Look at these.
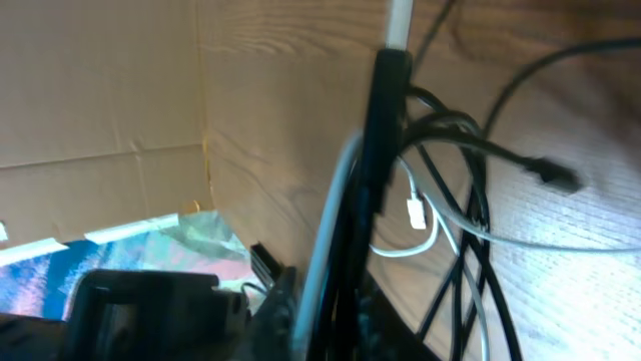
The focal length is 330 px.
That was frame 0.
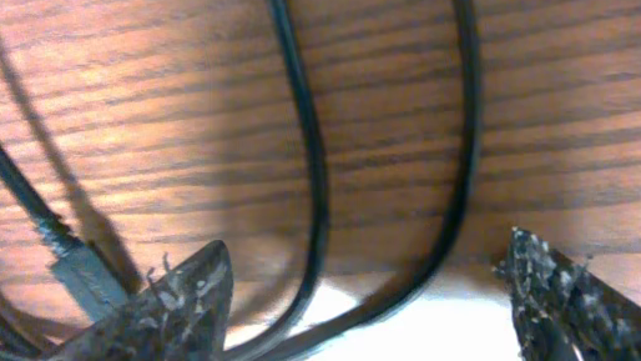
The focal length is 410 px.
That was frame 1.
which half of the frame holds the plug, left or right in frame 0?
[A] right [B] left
A

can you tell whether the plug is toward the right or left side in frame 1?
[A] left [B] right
A

